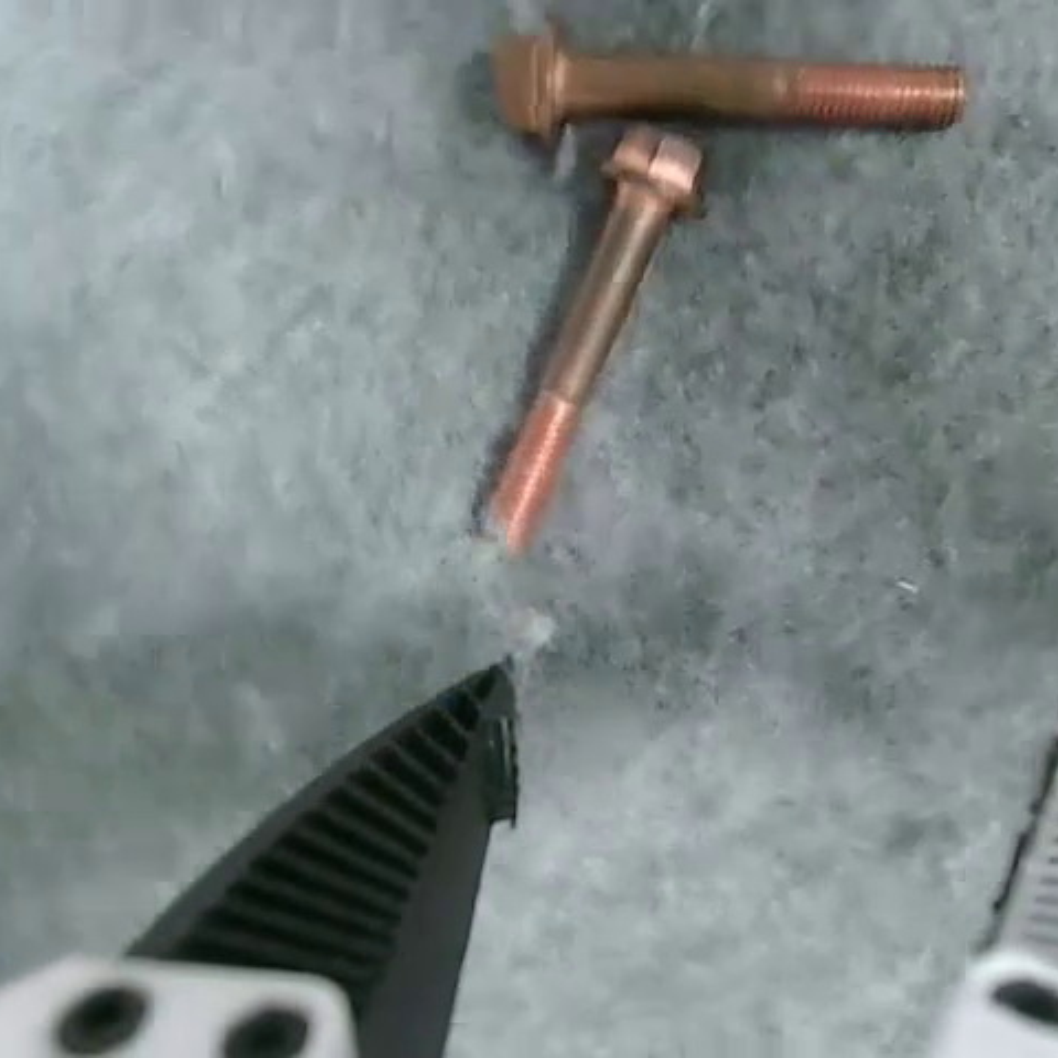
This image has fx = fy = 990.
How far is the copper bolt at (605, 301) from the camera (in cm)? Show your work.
Physical span ~ 7.5 cm
Edge pixels: (517, 552), (665, 134)
Apparent span = sqrt((665 - 517)**2 + (552 - 134)**2) = 443 px
Distance from the camera = focal length * physical span / apparent span = 990 * 7.5 / 443 = 16.8 cm
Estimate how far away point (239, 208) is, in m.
0.187
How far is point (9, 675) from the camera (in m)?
0.205
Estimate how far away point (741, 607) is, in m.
0.179
